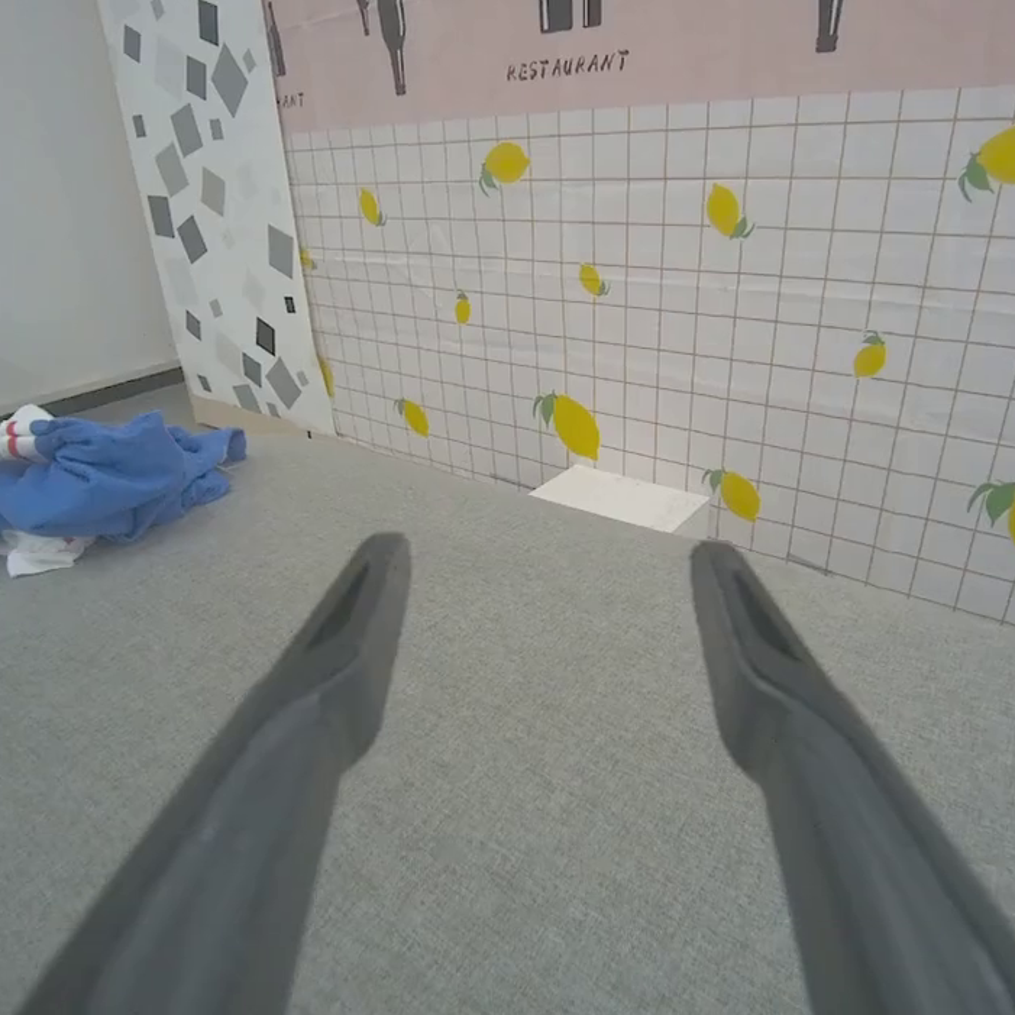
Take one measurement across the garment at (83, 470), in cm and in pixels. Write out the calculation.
Physical span ≈ 6.7 cm
Opposite edges: (79, 418), (88, 535)
Apparent span = √((88 - 79)² + (535 - 418)²) = 117 px
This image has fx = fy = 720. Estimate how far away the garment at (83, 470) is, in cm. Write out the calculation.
Distance = focal length · physical span / apparent span = 720 · 6.7 / 117 = 41.2 cm
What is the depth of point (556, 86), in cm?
86.7
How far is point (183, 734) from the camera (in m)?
0.28
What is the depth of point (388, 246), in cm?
113.3
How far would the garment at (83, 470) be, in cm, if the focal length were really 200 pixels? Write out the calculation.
Distance = focal length · physical span / apparent span = 200 · 6.7 / 117 = 11.5 cm
